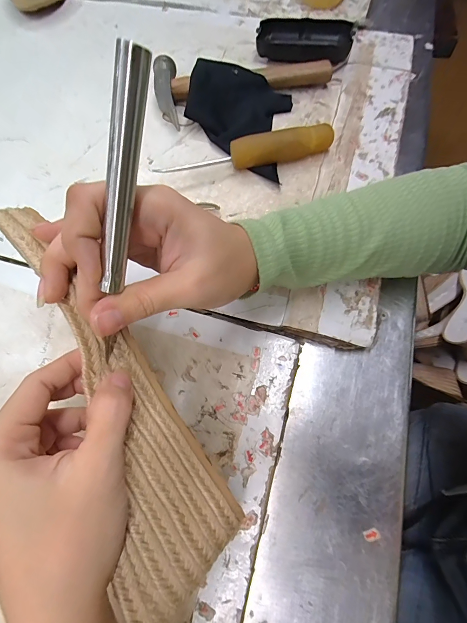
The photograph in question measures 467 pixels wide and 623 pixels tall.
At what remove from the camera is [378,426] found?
241 mm

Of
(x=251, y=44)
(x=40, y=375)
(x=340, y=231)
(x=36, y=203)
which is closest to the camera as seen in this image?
(x=40, y=375)

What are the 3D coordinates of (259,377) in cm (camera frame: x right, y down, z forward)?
(2.0, 5.1, 24.6)

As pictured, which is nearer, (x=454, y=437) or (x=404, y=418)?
(x=404, y=418)

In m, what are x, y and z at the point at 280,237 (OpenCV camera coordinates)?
(0.029, -0.047, 0.199)

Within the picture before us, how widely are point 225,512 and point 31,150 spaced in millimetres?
404

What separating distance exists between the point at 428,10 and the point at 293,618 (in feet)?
2.39

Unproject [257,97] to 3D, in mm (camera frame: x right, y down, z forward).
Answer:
(26, -240, 354)

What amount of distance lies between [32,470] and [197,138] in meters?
0.34

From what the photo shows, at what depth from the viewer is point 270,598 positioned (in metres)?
0.20

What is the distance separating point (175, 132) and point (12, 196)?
0.601 ft

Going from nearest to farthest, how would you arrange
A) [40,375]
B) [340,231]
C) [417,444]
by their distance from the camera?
[40,375] < [340,231] < [417,444]

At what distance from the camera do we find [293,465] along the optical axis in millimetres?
233

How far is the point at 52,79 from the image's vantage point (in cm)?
39.7

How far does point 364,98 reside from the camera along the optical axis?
36.1 cm

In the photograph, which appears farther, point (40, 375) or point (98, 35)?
point (98, 35)

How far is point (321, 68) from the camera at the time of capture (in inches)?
13.93

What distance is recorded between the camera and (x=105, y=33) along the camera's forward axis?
1.419 feet

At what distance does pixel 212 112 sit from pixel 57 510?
369 millimetres

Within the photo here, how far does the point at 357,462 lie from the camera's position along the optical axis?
232 millimetres

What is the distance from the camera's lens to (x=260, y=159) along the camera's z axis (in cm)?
31.4

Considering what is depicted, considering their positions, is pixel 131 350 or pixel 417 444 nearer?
pixel 131 350
